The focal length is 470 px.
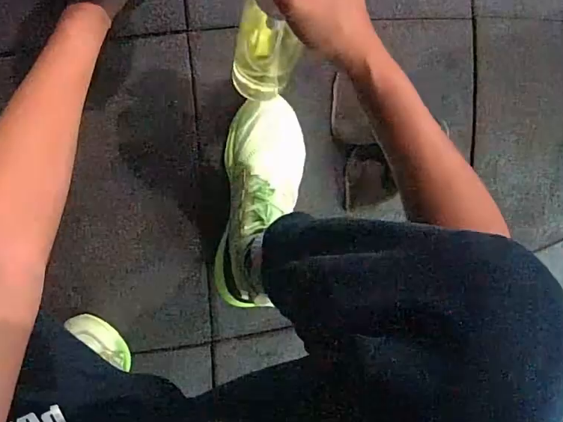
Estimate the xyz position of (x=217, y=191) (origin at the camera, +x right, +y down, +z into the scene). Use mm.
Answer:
(-92, -28, 662)

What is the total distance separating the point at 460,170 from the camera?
366 millimetres

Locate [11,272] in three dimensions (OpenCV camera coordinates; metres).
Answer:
(-0.170, 0.045, 0.260)

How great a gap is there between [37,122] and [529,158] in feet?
2.986

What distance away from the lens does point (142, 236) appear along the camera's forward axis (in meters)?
0.651

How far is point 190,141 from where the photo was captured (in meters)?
0.624

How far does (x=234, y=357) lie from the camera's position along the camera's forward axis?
2.593ft

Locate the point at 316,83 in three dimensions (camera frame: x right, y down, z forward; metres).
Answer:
(0.056, -0.182, 0.664)

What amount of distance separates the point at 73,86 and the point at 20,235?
12.8 cm

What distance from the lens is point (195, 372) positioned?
777 millimetres

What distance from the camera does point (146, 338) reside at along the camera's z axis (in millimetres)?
719

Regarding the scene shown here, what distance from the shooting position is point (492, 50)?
750 mm

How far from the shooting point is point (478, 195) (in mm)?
373

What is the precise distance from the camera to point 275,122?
1.949ft
